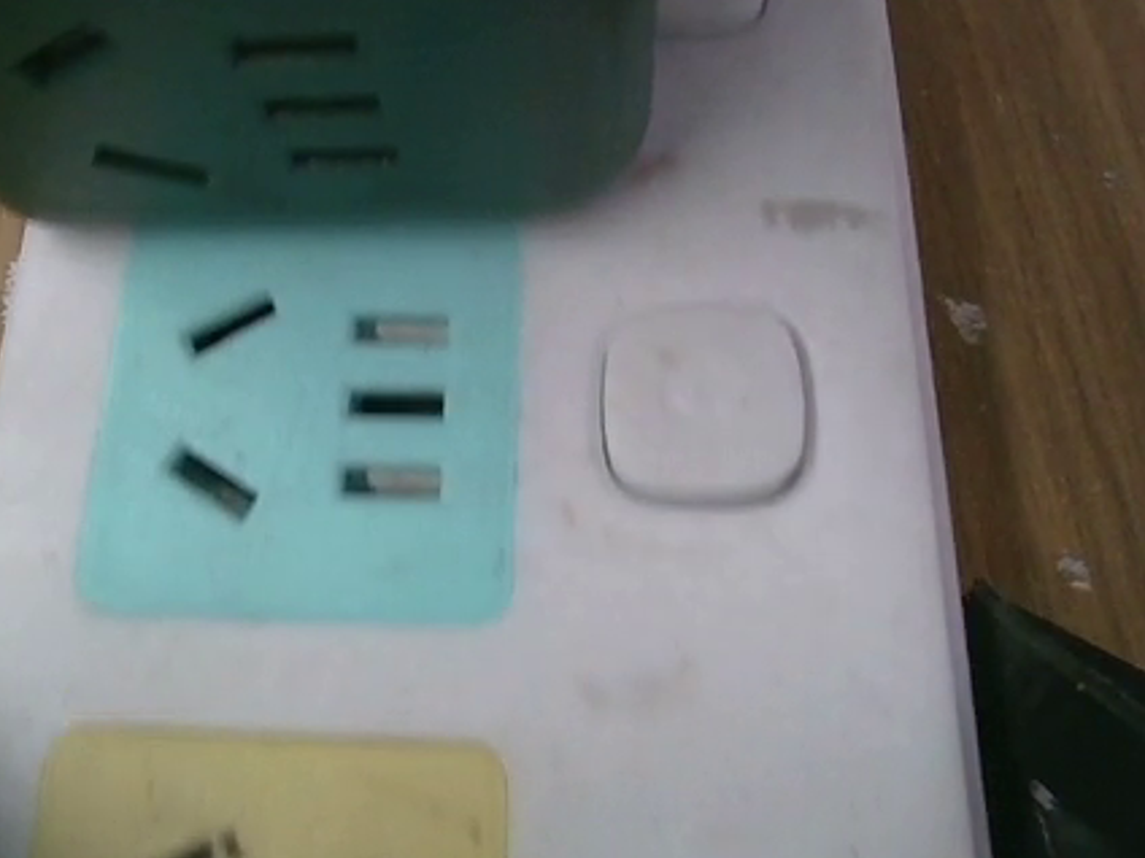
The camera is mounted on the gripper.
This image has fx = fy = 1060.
(1) To describe the rounded-square white button @ x=708, y=419 compared to the teal outlet square in real life, which word is inaccurate, bigger or smaller?
Solution: Bigger.
(2) If your eyes travel up the frame, which of the teal outlet square or the socket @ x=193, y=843 is the final one they meet?
Solution: The teal outlet square.
(3) Which way should the teal outlet square slide to get closer to the centre of the photo, left or right?
Solution: Right.
(4) Is a left pan the correct fix for the teal outlet square being off-centre?
Solution: Yes.
(5) A curtain is raised over the photo from its bottom edge. Which of the socket or the teal outlet square gets covered first?
Solution: The socket.
(6) To correct an aim that landed on the socket when the rounded-square white button @ x=708, y=419 was the target, which way in the image should it move, right or left?
Solution: Right.
